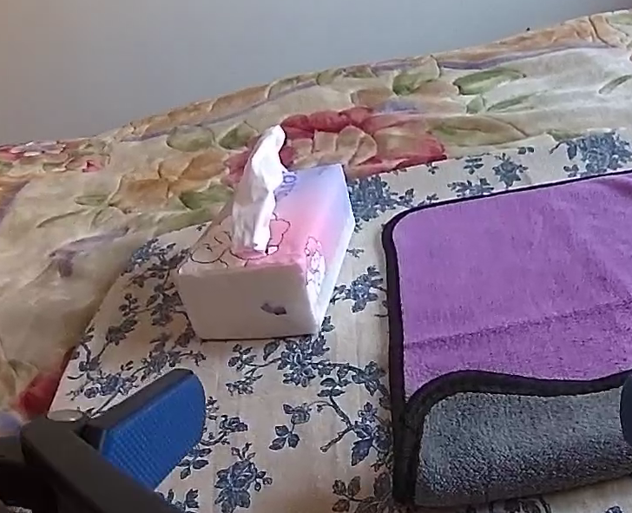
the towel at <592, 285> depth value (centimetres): 37.9
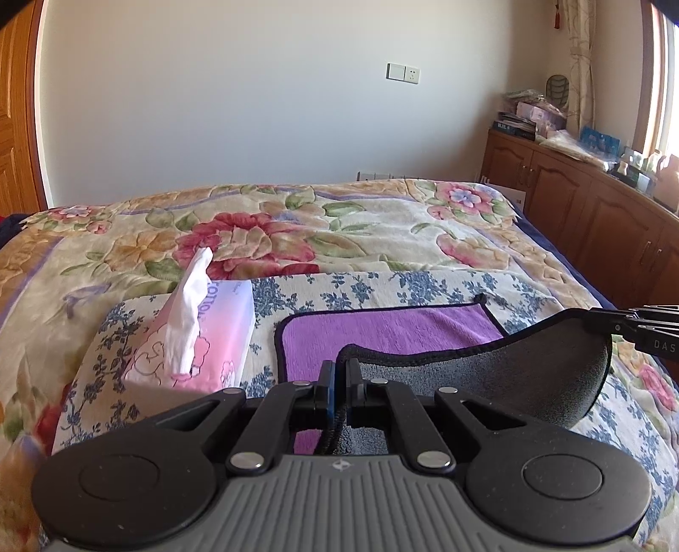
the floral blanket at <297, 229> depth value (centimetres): 62.1
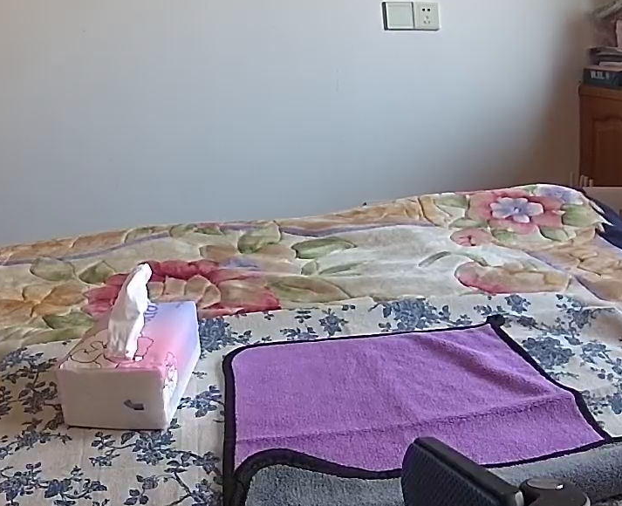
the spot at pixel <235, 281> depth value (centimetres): 91.7
